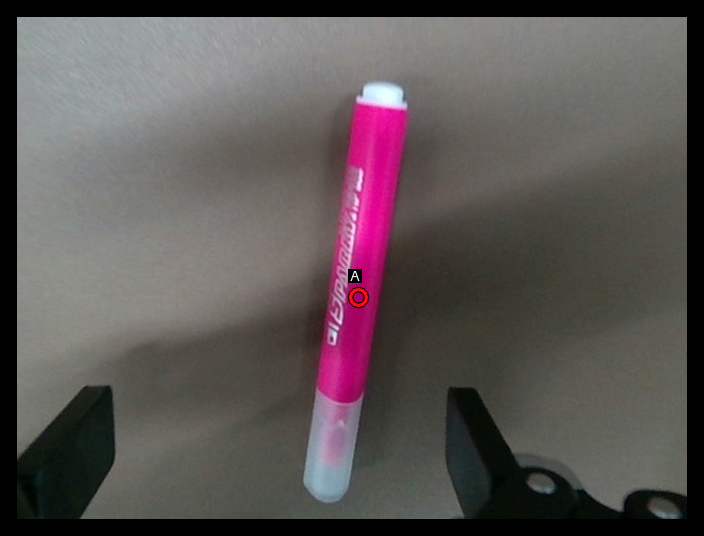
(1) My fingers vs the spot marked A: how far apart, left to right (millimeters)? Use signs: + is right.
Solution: 22
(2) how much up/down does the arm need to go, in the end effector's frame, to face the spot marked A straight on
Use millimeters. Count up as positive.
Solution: 31
